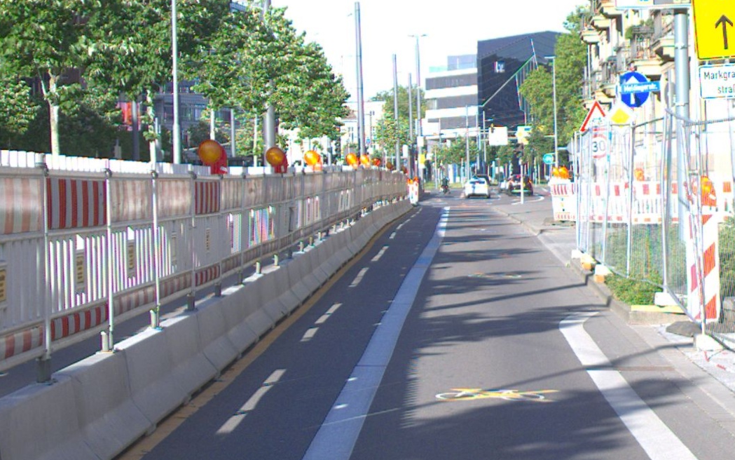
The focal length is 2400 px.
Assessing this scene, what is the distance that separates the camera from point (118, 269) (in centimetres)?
1356

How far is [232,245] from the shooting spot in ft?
65.4

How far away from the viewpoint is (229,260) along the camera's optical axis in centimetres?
1964

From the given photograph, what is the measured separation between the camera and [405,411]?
16495 mm

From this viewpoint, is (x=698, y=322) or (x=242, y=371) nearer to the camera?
(x=242, y=371)

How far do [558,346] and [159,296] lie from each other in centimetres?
812

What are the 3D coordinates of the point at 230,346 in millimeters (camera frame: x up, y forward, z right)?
(-911, 18893, -1071)

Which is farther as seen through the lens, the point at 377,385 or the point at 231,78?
the point at 231,78

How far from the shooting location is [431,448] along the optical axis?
14.1 metres

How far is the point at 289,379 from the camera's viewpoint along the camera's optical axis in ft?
63.2

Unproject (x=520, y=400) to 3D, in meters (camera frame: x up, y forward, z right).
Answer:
(-1.22, 17.33, 1.10)

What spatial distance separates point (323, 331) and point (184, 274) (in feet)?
26.5

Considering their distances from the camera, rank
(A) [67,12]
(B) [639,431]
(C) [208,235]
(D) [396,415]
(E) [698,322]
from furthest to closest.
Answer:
(A) [67,12]
(E) [698,322]
(C) [208,235]
(D) [396,415]
(B) [639,431]

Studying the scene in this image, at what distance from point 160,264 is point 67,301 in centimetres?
373

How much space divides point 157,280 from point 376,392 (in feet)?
9.79

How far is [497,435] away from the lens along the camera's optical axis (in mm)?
14844

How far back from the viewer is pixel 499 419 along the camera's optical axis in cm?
1585

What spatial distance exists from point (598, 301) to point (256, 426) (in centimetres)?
1548

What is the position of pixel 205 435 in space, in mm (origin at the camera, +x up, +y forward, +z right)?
(-1258, 14926, -1001)

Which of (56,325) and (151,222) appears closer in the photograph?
(56,325)

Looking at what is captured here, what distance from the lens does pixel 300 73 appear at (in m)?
60.8

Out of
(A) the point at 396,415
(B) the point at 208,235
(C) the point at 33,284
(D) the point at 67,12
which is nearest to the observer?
(C) the point at 33,284

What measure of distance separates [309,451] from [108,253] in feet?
5.56
